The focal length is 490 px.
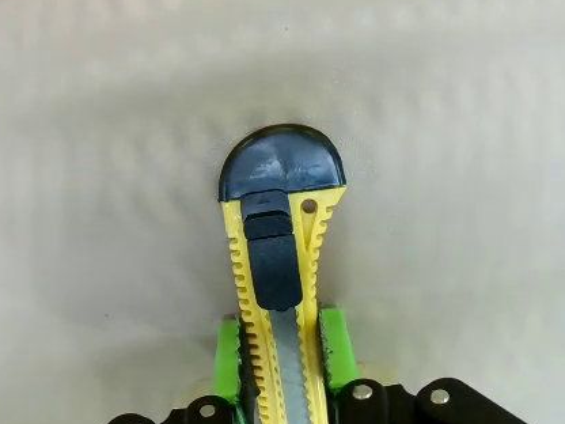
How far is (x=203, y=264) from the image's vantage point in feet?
0.54

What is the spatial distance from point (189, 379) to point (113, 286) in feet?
0.15

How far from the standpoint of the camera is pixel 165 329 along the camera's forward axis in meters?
0.17

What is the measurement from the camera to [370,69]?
15.3 centimetres

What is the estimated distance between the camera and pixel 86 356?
6.71 inches

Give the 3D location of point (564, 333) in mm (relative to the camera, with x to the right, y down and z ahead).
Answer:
(119, 51, 180)

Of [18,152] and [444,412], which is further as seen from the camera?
[18,152]

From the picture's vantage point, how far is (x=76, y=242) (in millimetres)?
160

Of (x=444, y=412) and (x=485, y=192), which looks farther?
(x=485, y=192)

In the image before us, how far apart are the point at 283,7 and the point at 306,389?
0.12 m

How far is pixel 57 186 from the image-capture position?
15.6 cm

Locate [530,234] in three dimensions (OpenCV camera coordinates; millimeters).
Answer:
(93, 9, 169)

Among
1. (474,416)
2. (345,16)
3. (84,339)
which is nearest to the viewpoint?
(474,416)

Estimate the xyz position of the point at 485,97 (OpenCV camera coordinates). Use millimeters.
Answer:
(70, -39, 156)

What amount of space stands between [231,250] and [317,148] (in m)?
0.04

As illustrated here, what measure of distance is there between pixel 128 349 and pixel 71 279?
3.4cm

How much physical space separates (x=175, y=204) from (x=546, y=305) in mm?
148

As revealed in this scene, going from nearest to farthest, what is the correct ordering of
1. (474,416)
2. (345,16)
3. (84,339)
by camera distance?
1. (474,416)
2. (345,16)
3. (84,339)

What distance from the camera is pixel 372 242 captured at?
16.6 cm

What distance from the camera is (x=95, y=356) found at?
17.1cm

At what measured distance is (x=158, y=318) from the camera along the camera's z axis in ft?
0.55

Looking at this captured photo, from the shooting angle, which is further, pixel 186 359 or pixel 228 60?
pixel 186 359

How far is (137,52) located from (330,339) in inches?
4.19
